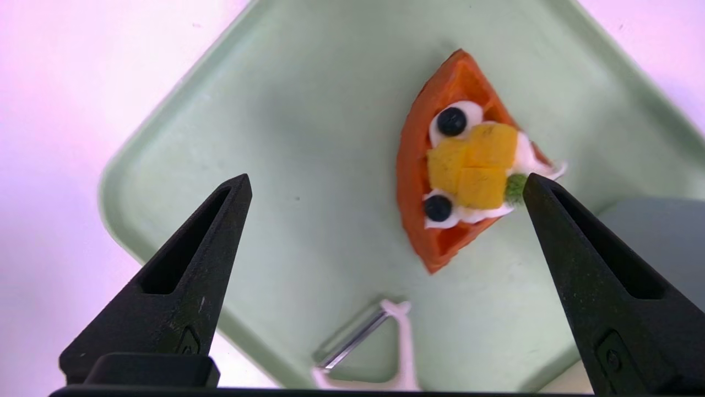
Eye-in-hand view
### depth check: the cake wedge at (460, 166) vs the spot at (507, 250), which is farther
The spot at (507, 250).

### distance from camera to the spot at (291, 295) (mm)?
214 mm.

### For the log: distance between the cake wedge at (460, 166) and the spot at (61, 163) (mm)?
225 mm.

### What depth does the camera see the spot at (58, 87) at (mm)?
204 mm.

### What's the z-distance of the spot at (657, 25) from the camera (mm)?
201 mm.

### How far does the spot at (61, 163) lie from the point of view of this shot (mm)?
208 mm.

